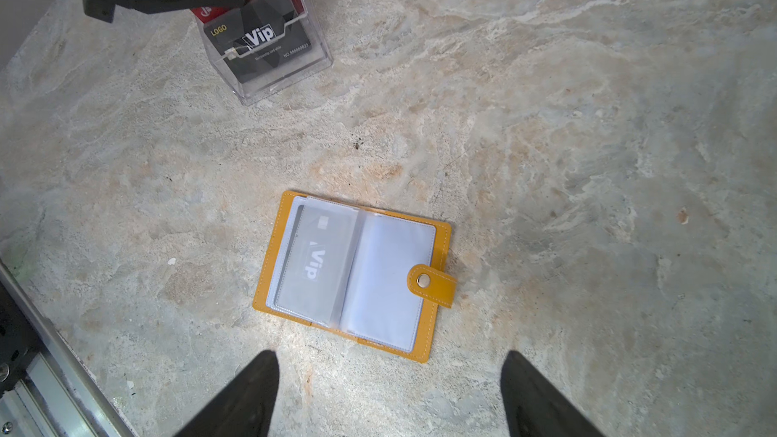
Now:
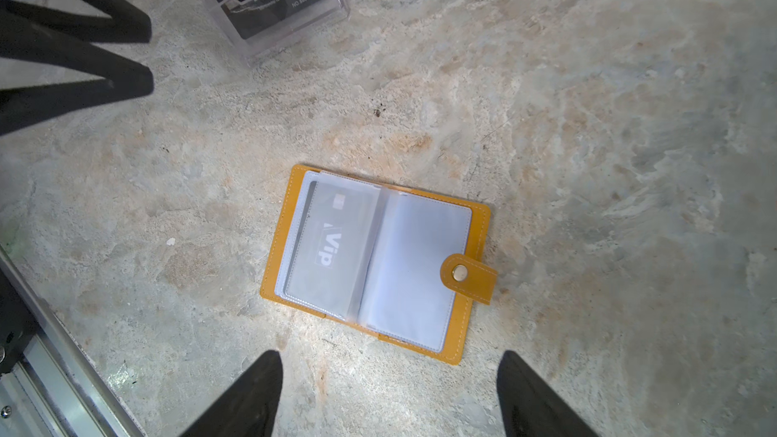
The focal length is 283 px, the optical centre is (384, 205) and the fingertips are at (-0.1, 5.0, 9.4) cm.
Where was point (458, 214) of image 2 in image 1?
[424, 231]
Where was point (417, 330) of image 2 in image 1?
[391, 334]
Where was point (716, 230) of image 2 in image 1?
[632, 240]
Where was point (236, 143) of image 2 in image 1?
[233, 172]
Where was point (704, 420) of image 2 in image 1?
[630, 401]
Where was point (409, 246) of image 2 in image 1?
[384, 260]
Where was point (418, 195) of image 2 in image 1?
[390, 216]
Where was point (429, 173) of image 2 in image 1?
[401, 197]
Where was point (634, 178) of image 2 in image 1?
[567, 198]
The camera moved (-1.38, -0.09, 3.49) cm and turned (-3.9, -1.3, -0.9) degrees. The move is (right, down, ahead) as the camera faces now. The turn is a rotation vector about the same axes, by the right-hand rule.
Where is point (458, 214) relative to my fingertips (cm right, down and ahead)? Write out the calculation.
In image 1: (424, 231)
Lens distortion: small
With the camera's turn undone = (424, 231) rotated by (3.9, 1.3, 0.9) degrees = (430, 212)
Disparity in x = 430 - 458 = -28 px
Pixels from centre = 430 - 384 = 46 px
Depth = (focal length × move right - pixels from centre × move ahead) / disparity = (283 × (-1.38) - 46 × 3.49) / (-28) = (-390.54 - 160.54) / (-28) = -551.08 / (-28) = 19.7 cm
Right of the camera = (x - centre x) × depth / focal length = (458 - 384) × 19.7 / 283 = 5.2 cm
Down from the camera = (y - centre y) × depth / focal length = (214 - 205) × 19.7 / 283 = 0.6 cm
From the fingertips = (right, down, depth) - fingertips = (5.2, 0.6, 19.7) - (-0.1, 5.0, 9.4) = (5.3, -4.4, 10.3) cm
If I closed now, would that point be between the fingertips? no
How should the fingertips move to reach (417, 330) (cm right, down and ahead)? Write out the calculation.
In image 1: (391, 334)
Lens distortion: small
With the camera's turn undone = (391, 334) rotated by (3.9, 1.3, 0.9) degrees = (395, 312)
Disparity in x = 395 - 417 = -22 px
Pixels from centre = 395 - 384 = 11 px
Depth = (focal length × move right - pixels from centre × move ahead) / disparity = (283 × (-1.38) - 11 × 3.49) / (-22) = (-390.54 - 38.39) / (-22) = -428.93 / (-22) = 19.5 cm
Right of the camera ≈ 2.3 cm
Down from the camera ≈ 8.0 cm
From the fingertips = (right, down, depth) - fingertips = (2.3, 8.0, 19.5) - (-0.1, 5.0, 9.4) = (2.4, 3.0, 10.1) cm
If I closed now, would that point be between the fingertips? no
